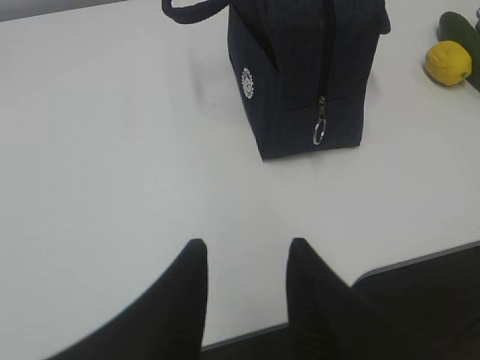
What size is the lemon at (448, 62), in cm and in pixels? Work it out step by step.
Physical size ≈ 5.7 cm
Opposite edges: (435, 45), (462, 80)
Size in the image = √((462 − 435)² + (80 − 45)²) = 44 px
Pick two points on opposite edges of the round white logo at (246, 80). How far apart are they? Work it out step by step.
Physical size ≈ 3.3 cm
Opposite edges: (246, 68), (248, 98)
Size in the image = √((248 − 246)² + (98 − 68)²) = 30 px
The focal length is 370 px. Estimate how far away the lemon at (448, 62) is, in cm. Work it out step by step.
Distance = focal length × physical size ÷ size in the image = 370 × 5.7 ÷ 44 = 47.9 cm
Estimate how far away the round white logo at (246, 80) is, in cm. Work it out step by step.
Distance = focal length × physical size ÷ size in the image = 370 × 3.3 ÷ 30 = 40.7 cm
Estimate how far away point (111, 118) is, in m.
0.463
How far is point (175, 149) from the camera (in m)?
0.431
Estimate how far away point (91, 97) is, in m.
0.488
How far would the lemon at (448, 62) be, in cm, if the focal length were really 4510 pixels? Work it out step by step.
Distance = focal length × physical size ÷ size in the image = 4510 × 5.7 ÷ 44 = 584.2 cm
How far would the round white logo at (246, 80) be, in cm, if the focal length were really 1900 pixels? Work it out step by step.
Distance = focal length × physical size ÷ size in the image = 1900 × 3.3 ÷ 30 = 209.0 cm
